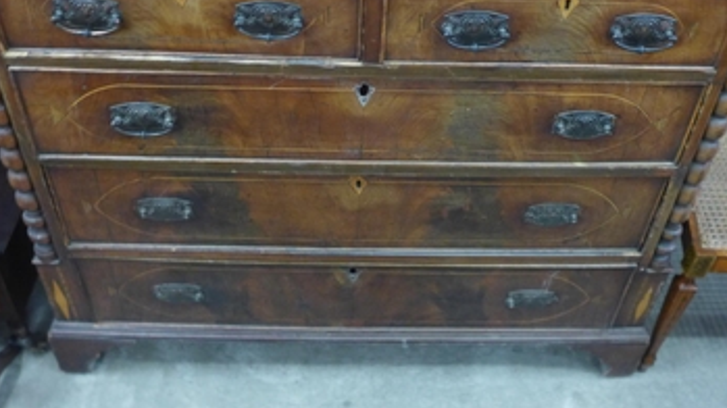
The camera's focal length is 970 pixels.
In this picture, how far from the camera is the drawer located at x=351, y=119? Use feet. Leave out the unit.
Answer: 4.7
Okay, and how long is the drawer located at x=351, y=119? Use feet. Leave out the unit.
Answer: 3.2
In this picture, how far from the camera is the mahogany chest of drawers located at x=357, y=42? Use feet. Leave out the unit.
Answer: 4.4
